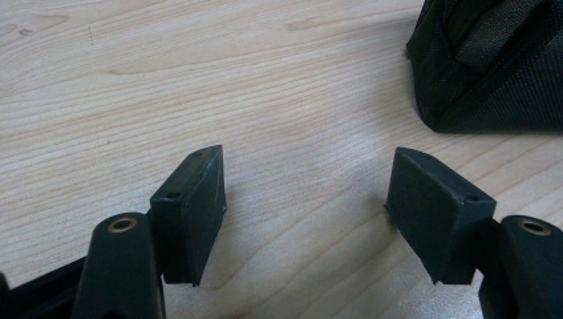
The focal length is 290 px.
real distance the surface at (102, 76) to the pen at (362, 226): can't see any pen
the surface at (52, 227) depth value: 10.3 cm
